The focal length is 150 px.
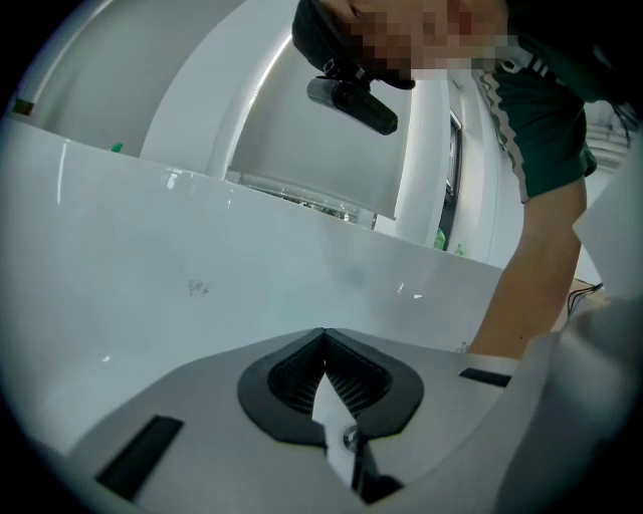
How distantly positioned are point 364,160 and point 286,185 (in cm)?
36.7

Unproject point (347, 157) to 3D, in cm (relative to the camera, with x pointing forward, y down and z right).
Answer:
(55.7, -41.5, 9.7)

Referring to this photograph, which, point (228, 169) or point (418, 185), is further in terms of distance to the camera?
point (418, 185)

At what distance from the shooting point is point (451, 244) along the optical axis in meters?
1.107

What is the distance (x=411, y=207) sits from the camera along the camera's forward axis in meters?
0.680

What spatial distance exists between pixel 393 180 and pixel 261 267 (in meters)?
0.744

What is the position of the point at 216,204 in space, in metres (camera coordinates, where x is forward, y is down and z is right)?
(0.223, -0.092, -0.186)

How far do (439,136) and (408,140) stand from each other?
0.583ft

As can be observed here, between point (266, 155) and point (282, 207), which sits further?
point (266, 155)

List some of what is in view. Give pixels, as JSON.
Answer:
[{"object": "bathtub", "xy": [121, 240]}]

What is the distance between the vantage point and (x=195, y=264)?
8.70 inches

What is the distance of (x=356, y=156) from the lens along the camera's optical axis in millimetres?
571

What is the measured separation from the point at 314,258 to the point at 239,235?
0.483 ft

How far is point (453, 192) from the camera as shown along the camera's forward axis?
1.058m

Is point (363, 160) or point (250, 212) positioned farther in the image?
point (363, 160)

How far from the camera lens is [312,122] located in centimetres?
46.9

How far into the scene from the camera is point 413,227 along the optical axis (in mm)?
675

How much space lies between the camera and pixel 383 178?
2.138 ft
